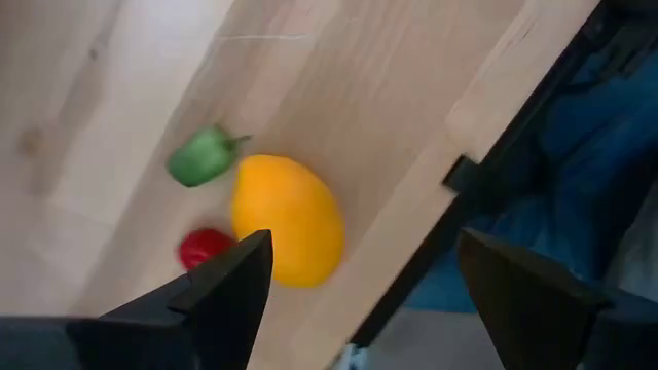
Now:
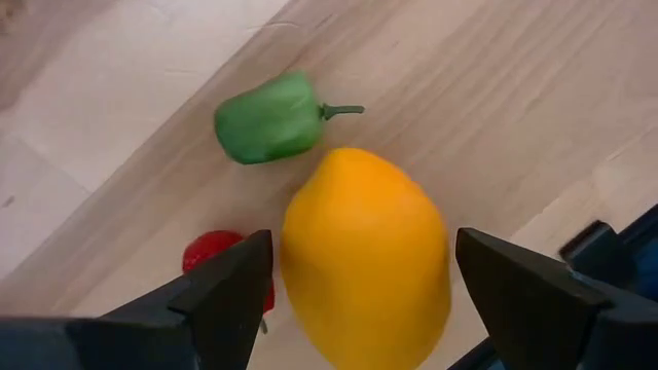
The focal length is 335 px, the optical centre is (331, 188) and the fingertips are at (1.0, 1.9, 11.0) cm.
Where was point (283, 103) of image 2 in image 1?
[199, 150]
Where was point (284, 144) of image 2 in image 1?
[209, 171]
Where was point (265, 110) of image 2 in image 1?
[192, 156]
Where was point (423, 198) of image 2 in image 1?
[307, 175]
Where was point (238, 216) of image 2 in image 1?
[205, 216]
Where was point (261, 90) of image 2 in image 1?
[186, 146]
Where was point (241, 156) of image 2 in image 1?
[189, 184]
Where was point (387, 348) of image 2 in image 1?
[295, 269]
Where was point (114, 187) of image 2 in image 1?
[125, 219]
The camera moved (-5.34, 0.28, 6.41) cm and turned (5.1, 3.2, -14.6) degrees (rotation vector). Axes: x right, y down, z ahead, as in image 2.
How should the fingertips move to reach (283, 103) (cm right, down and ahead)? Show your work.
In image 1: (199, 150)
Lens distortion: small
Corrected for the turn = (199, 150) rotated by (-5.1, -3.2, 14.6) degrees = (189, 144)
Parallax in x = 189 - 283 = -94 px
Pixels from centre = 189 - 331 = -142 px
Depth = (focal length · move right - pixels from centre · move ahead) / parallax = (335 · (-5.34) - (-142) · 6.41) / (-94) = (-1788.9 - (-910.22)) / (-94) = -878.68 / (-94) = 9.3 cm
Right of the camera = (x - centre x) · depth / focal length = (283 - 331) · 9.3 / 335 = -1.3 cm
Down from the camera = (y - centre y) · depth / focal length = (103 - 188) · 9.3 / 335 = -2.4 cm
From the fingertips = (right, down, depth) - fingertips = (-1.3, -2.4, 9.3) - (1.0, 1.9, 11.0) = (-2.3, -4.3, -1.7) cm
Between the fingers? no
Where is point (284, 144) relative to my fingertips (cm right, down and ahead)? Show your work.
In image 1: (209, 171)
Lens distortion: small
Corrected for the turn = (209, 171) rotated by (-5.1, -3.2, 14.6) degrees = (193, 167)
Parallax in x = 193 - 284 = -91 px
Pixels from centre = 193 - 331 = -138 px
Depth = (focal length · move right - pixels from centre · move ahead) / parallax = (335 · (-5.34) - (-138) · 6.41) / (-91) = (-1788.9 - (-884.58)) / (-91) = -904.32 / (-91) = 9.9 cm
Right of the camera = (x - centre x) · depth / focal length = (284 - 331) · 9.9 / 335 = -1.4 cm
Down from the camera = (y - centre y) · depth / focal length = (144 - 188) · 9.9 / 335 = -1.3 cm
From the fingertips = (right, down, depth) - fingertips = (-1.4, -1.3, 9.9) - (1.0, 1.9, 11.0) = (-2.4, -3.2, -1.1) cm
Between the fingers? no
